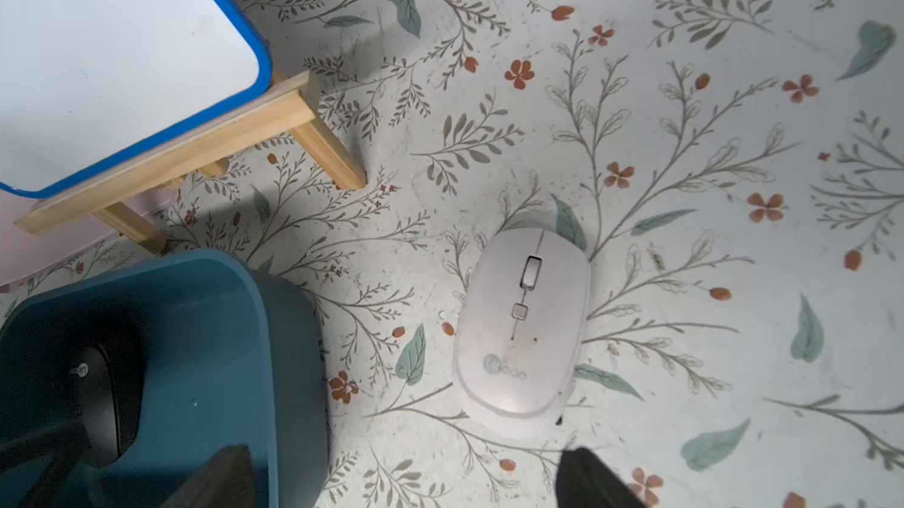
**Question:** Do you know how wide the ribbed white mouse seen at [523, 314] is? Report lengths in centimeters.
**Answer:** 5.7 cm

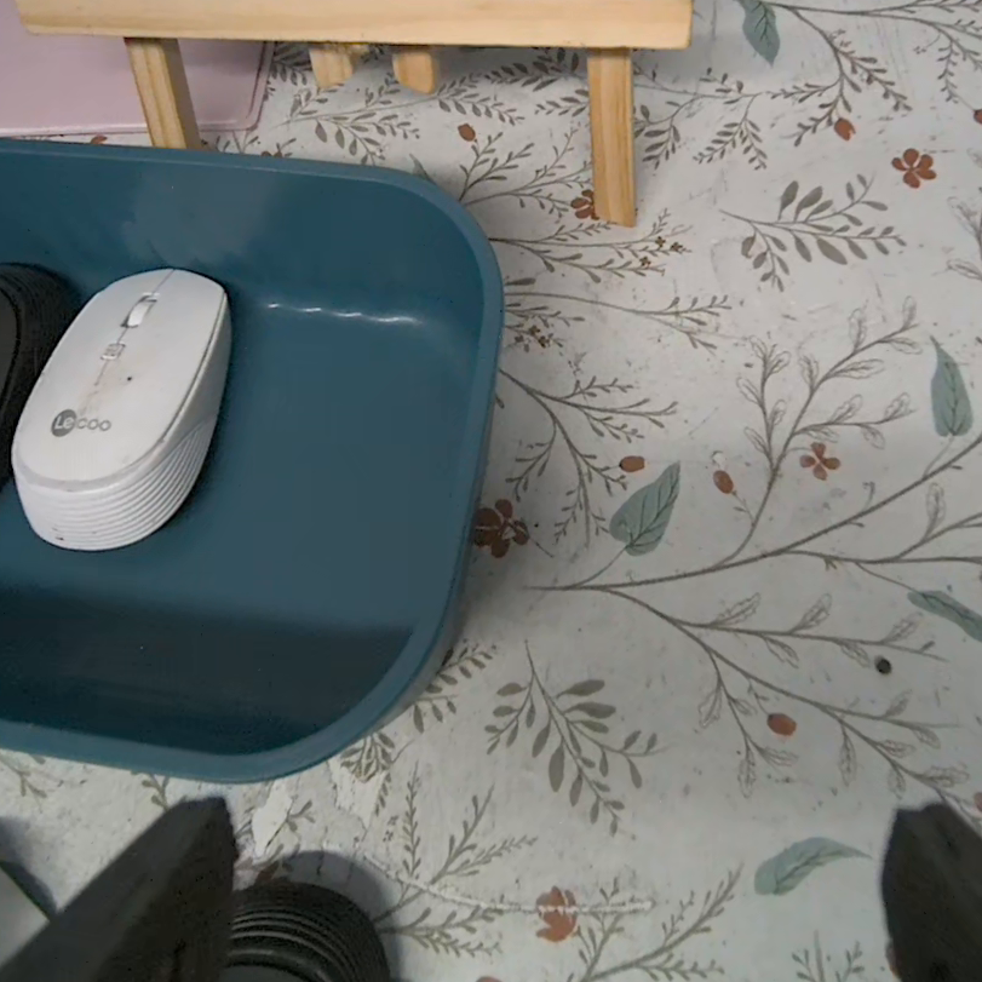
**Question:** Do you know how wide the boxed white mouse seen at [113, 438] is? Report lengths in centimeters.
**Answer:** 6.0 cm

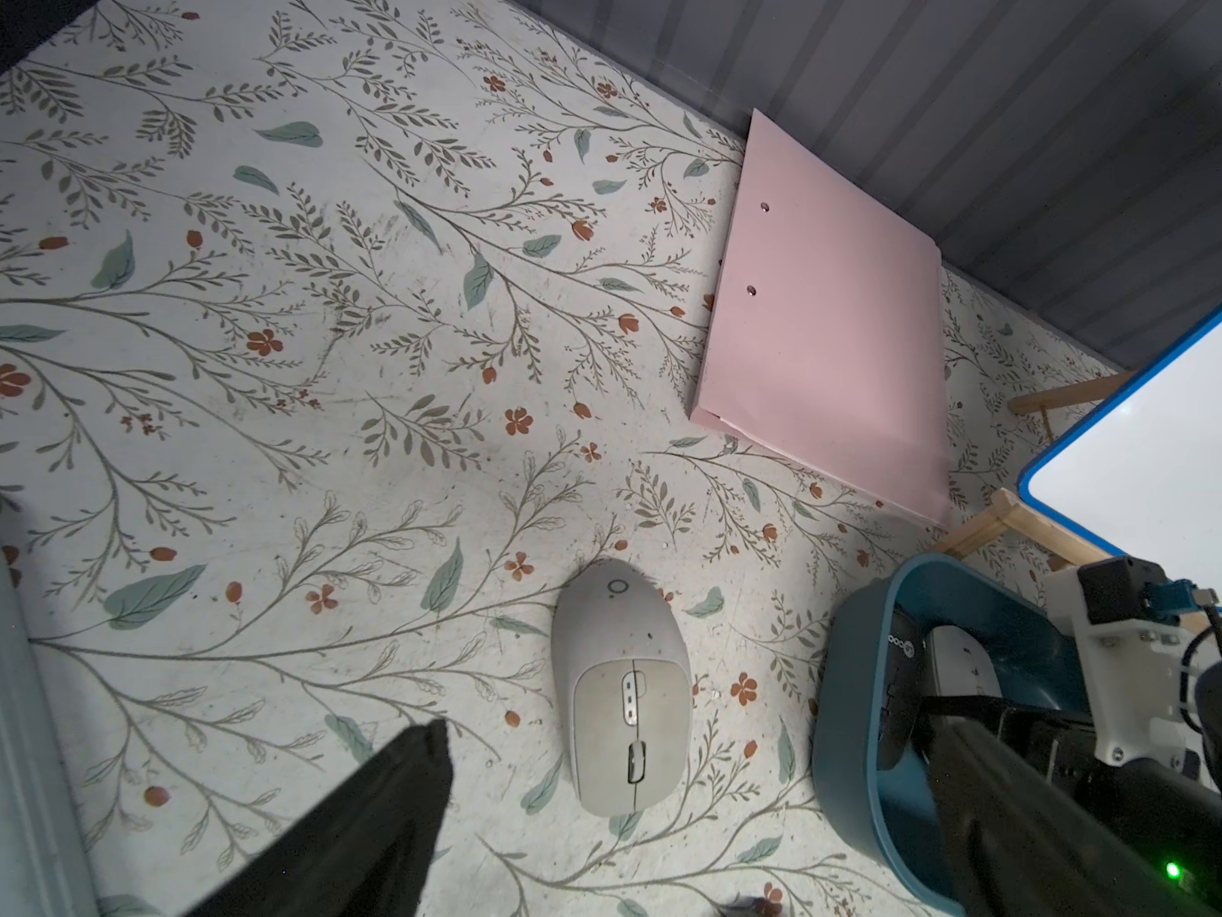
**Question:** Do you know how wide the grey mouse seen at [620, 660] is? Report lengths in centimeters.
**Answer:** 6.4 cm

